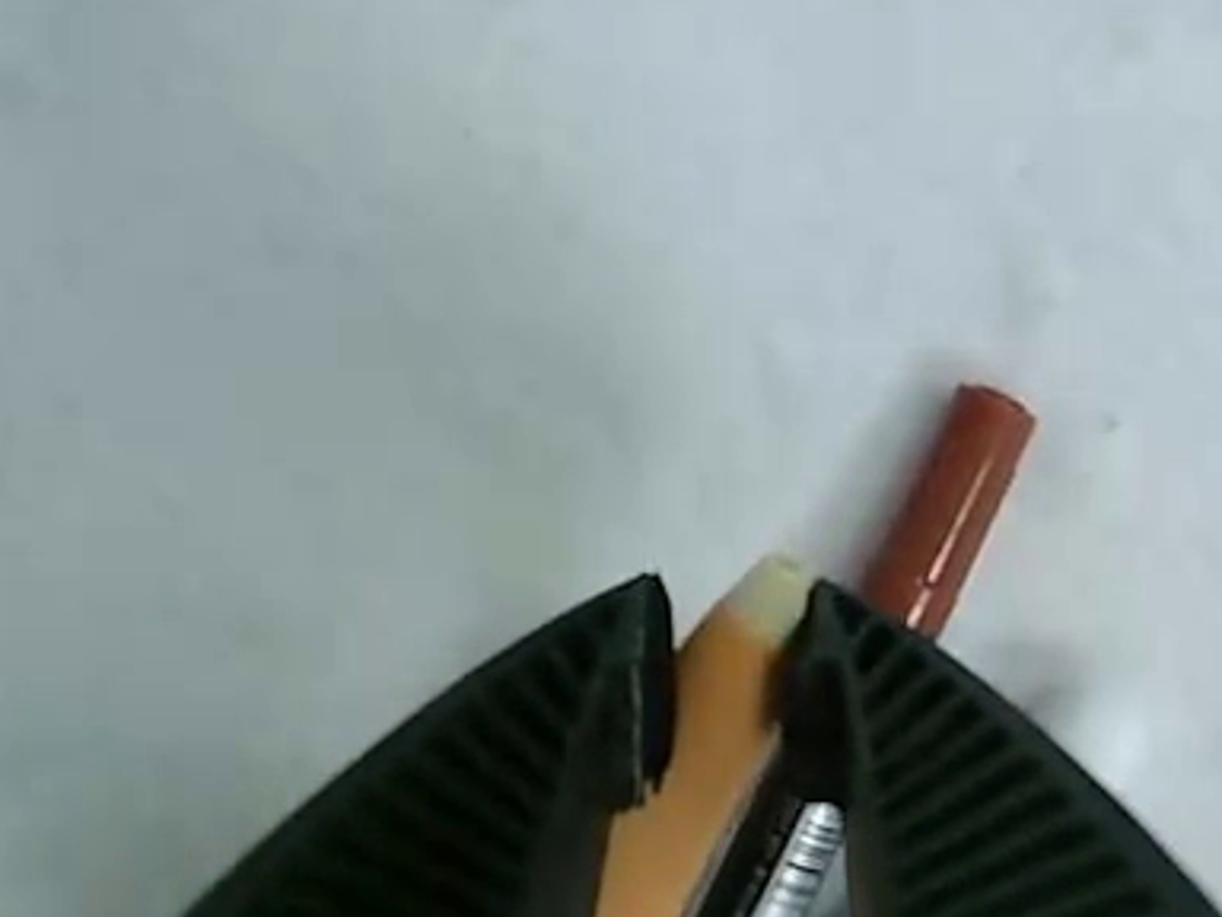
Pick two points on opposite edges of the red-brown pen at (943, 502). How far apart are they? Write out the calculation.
Physical span ≈ 1.1 cm
Edge pixels: (909, 485), (991, 526)
Apparent span = √((991 − 909)² + (526 − 485)²) = 92 px
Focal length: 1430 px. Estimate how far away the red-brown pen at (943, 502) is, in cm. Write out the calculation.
Depth = focal length × physical span ÷ apparent span = 1430 × 1.1 ÷ 92 = 17.1 cm
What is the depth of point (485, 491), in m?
0.181
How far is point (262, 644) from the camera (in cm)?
18.8
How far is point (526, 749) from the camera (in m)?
0.110
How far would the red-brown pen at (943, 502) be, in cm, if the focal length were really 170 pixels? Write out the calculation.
Depth = focal length × physical span ÷ apparent span = 170 × 1.1 ÷ 92 = 2.0 cm
